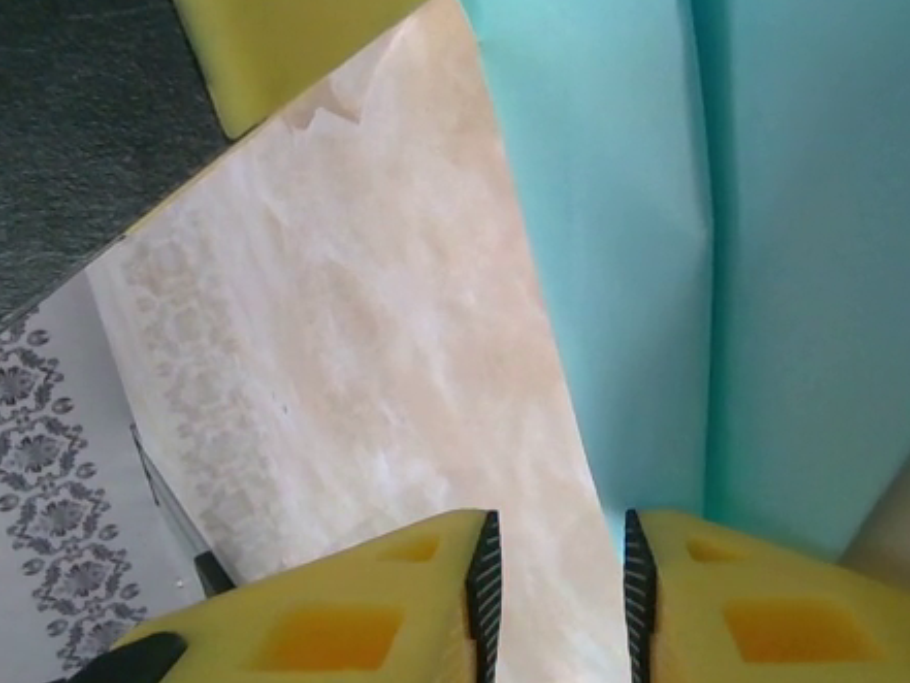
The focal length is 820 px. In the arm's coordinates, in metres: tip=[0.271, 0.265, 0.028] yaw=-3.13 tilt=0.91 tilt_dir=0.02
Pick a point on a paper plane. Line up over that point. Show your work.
Paper plane: at (890, 48)
Going straight down, the gripper lands at: (658, 491)
Error right in the image ≈ 0.019 m
Error up in the image ≈ 0.059 m
Image right, in the arm's axes = (cos(yaw), sin(yaw)) = (cos(-3.13), sin(-3.13)) = (-1.000, -0.012)
Image up, in the arm's axes = (-sin(yaw), cos(yaw)) = (0.012, -1.000)
Move = error right · image right + error up · image up = 0.019 · (-1.000, -0.012) + 0.059 · (0.012, -1.000) = (-0.018, -0.059) m
Target = tip + move = (0.271, 0.265) + (-0.018, -0.059) = (0.253, 0.206) m
Distance to move = √((-0.018)² + (-0.059)²) = 0.062 m
Lined up already (within 0.02 m)? 0.062 ≥ 0.02, so no
